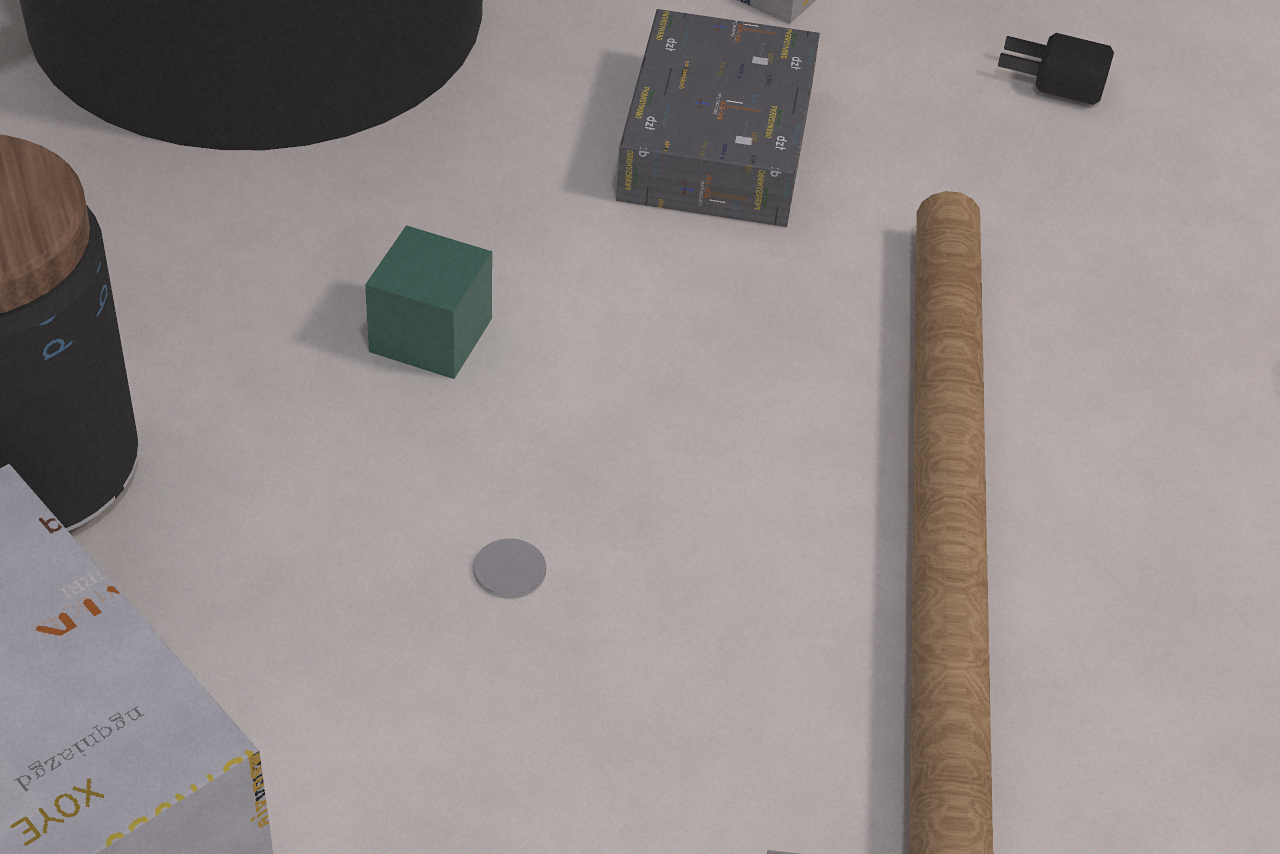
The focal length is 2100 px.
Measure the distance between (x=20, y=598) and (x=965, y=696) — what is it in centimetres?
28.6

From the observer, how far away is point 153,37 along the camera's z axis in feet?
2.637

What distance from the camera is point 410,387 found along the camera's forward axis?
0.760 m

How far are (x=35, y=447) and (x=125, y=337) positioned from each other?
4.38 inches

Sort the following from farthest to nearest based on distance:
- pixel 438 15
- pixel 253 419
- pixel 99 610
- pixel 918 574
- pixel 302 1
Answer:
pixel 438 15 > pixel 302 1 > pixel 253 419 > pixel 918 574 > pixel 99 610

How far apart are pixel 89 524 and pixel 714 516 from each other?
0.212 m

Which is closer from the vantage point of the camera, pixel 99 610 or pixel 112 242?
pixel 99 610

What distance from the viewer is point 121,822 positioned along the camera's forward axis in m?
0.567

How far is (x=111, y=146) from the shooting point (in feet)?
2.756

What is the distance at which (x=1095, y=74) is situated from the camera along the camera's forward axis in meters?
0.880

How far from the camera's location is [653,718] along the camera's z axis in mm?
669

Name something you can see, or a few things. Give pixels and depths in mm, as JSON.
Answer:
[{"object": "box", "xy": [718, 118], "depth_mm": 828}, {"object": "charger", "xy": [1062, 65], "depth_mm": 882}]

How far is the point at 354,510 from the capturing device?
0.720m

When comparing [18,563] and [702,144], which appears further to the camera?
[702,144]

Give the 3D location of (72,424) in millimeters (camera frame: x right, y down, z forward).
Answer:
(-181, -1, 669)

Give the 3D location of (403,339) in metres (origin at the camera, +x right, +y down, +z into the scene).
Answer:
(-0.085, -0.032, 0.759)

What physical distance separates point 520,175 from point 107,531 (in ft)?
0.762

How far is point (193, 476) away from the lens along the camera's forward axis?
72.6 cm
